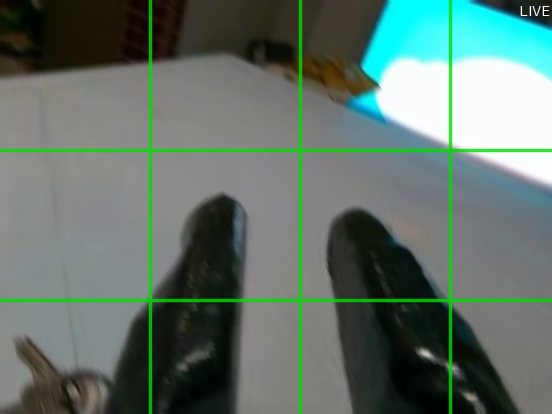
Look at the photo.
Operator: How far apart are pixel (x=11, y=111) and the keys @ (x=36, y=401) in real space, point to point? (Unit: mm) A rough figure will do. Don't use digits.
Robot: two hundred seventy-two millimetres
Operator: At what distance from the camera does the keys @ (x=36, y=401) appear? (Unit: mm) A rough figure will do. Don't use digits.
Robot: one hundred fifty-six millimetres
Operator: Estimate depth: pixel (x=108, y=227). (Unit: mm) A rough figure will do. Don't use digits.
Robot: two hundred fifty-seven millimetres
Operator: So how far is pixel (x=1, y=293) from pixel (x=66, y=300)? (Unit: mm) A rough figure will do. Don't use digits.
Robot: twenty-eight millimetres
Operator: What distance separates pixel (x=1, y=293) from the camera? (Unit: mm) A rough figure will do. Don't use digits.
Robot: one hundred ninety-one millimetres
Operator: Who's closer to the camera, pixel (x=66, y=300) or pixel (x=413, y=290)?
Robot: pixel (x=413, y=290)
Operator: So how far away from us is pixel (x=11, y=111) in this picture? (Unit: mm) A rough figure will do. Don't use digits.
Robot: three hundred forty-four millimetres
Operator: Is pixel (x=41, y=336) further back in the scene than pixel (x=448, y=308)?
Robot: yep
